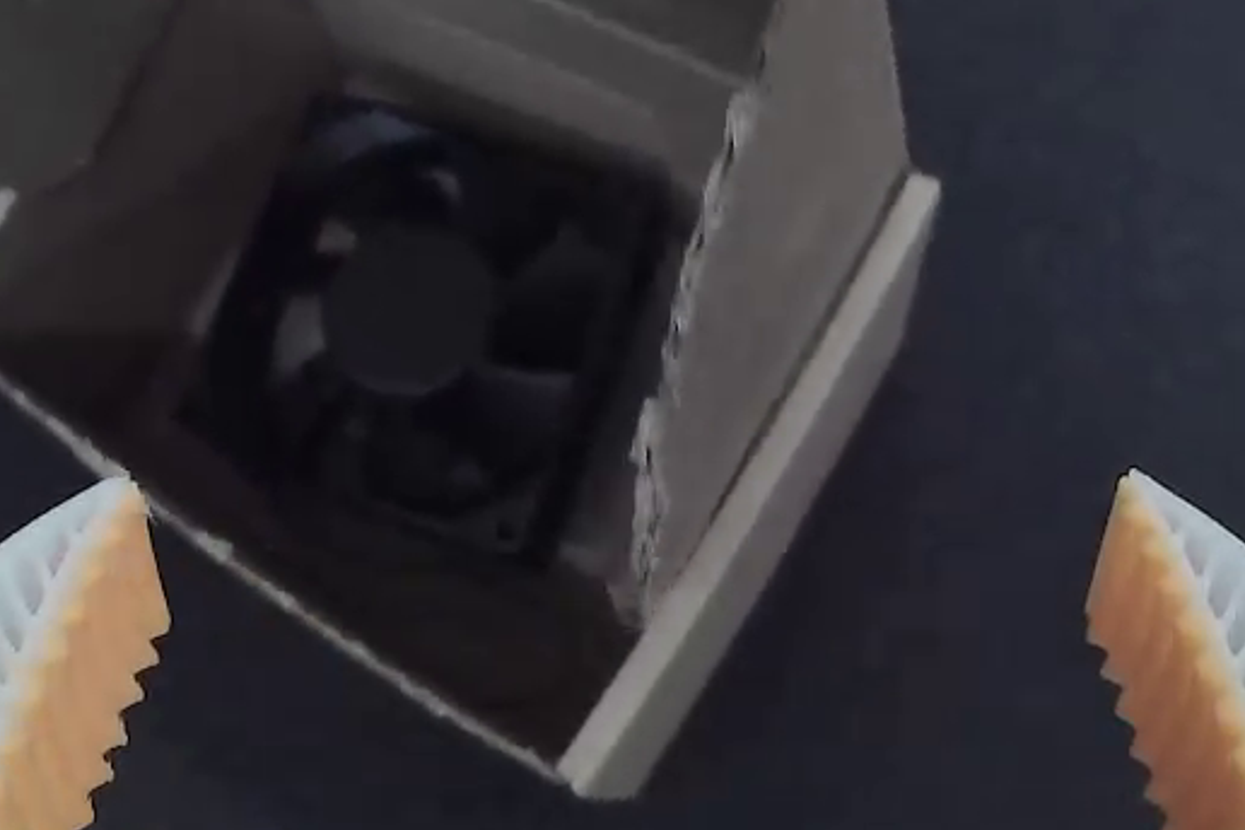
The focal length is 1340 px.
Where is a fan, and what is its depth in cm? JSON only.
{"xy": [430, 295], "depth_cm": 31.8}
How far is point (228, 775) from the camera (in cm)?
30.8
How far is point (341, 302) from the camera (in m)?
0.320
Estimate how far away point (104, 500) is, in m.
0.126
